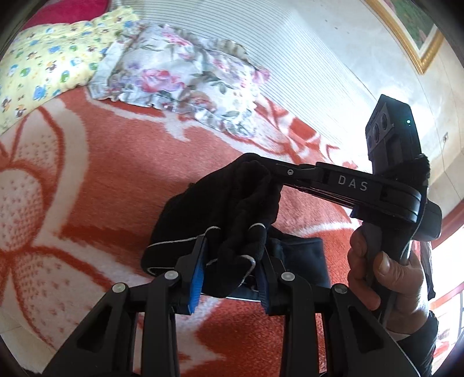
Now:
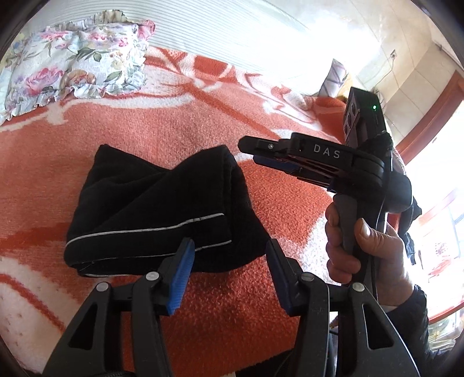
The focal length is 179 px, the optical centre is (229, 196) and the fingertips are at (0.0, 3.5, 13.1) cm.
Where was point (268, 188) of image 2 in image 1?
[332, 251]
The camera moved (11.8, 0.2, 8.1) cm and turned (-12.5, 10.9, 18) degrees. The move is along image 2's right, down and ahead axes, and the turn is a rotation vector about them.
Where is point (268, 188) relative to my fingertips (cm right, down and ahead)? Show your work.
Same point in image 1: (332, 251)
Lens distortion: too large to triangulate
Estimated depth ≈ 29.5 cm
Right of the camera = (x - centre x) × depth / focal length = (268 - 229) × 29.5 / 179 = 6.4 cm
Down from the camera = (y - centre y) × depth / focal length = (188 - 196) × 29.5 / 179 = -1.3 cm
From the fingertips = (right, down, depth) - fingertips = (6.4, -1.3, 29.5) - (0.0, 3.5, 13.1) = (6.4, -4.8, 16.4) cm
Is that point where the fingertips would close? no
